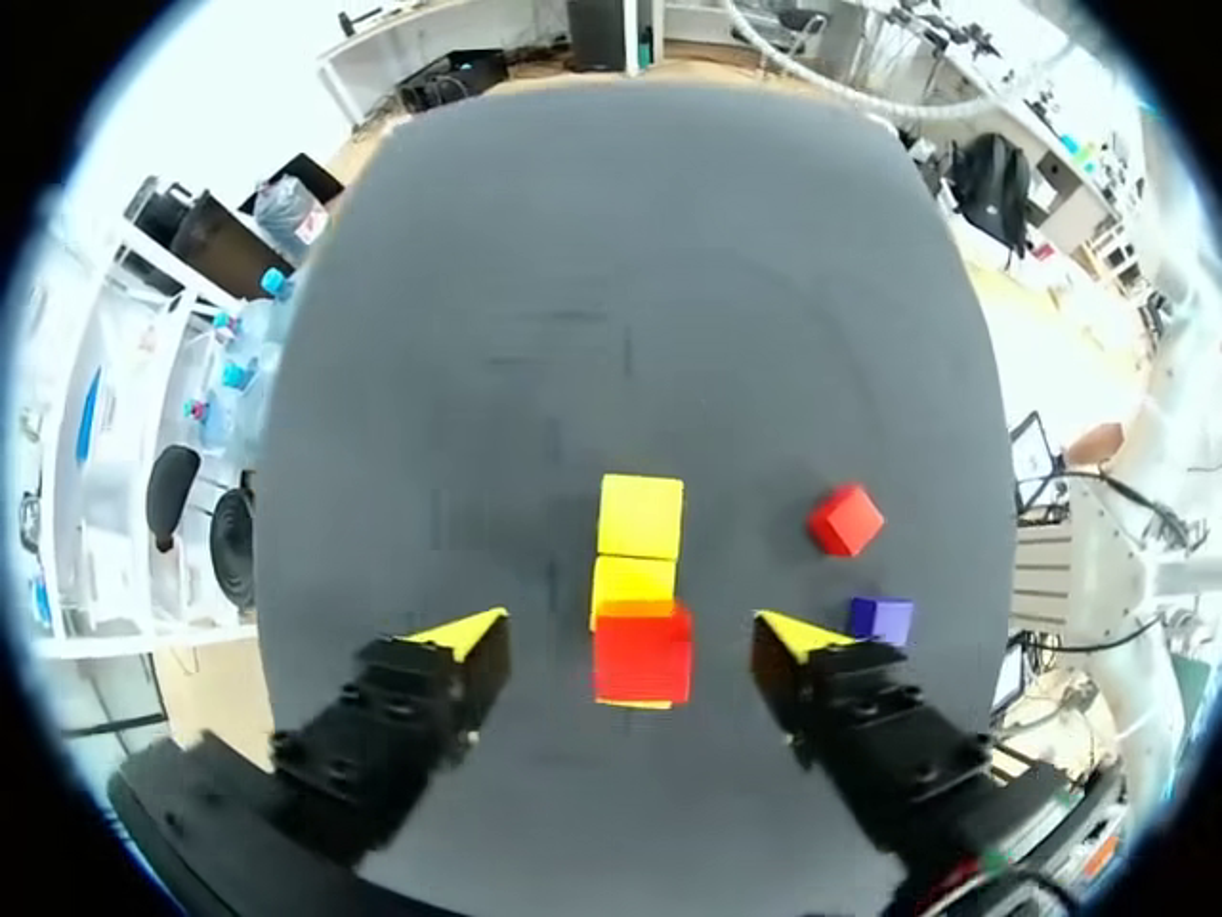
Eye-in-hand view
Which object lies further away from the lens, the yellow cube seen at (642, 507) or the red cube seen at (846, 520)?

The red cube

Planning a pinch grasp on the yellow cube seen at (642, 507): how wide is it?

1.2 inches

How far from the camera would you say the purple cube seen at (875, 619) is?

7.6 inches

